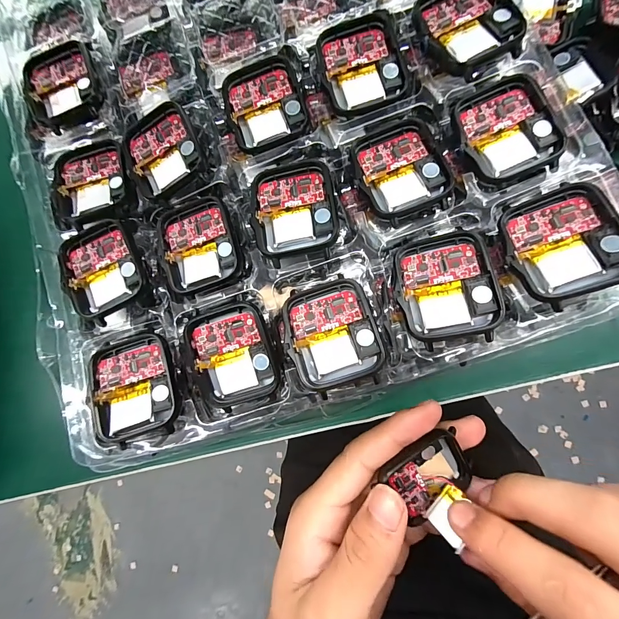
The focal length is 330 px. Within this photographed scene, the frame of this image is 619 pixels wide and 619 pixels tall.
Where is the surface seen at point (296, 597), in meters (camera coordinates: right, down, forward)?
(-0.006, 0.125, 0.141)

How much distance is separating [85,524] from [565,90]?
1.273 m

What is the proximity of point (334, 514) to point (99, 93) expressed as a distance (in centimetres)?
24.5

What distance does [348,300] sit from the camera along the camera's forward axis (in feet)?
0.470

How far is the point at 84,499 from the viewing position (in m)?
0.910

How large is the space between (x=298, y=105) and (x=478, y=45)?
8.3cm

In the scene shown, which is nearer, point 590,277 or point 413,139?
point 590,277

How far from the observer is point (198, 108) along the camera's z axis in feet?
0.570

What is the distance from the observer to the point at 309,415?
0.539ft

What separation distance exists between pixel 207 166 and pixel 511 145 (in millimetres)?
139

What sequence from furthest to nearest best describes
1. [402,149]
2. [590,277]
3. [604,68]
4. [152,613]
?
[152,613] > [604,68] > [402,149] > [590,277]

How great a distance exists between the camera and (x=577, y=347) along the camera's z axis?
0.179 m

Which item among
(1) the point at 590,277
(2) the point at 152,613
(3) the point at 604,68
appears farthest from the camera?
(2) the point at 152,613

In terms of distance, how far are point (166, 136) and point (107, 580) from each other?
3.867 ft

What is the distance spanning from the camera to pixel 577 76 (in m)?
0.175

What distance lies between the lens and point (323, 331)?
0.466 ft

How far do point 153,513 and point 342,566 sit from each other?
97.3 cm

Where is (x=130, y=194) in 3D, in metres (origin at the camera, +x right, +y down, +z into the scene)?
(-0.091, -0.058, 0.165)

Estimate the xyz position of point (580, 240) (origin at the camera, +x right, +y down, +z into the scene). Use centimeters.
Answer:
(10.7, -2.7, 12.9)

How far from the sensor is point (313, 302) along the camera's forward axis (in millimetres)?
146

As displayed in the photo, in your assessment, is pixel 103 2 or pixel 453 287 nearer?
pixel 453 287

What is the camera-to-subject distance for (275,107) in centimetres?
16.2
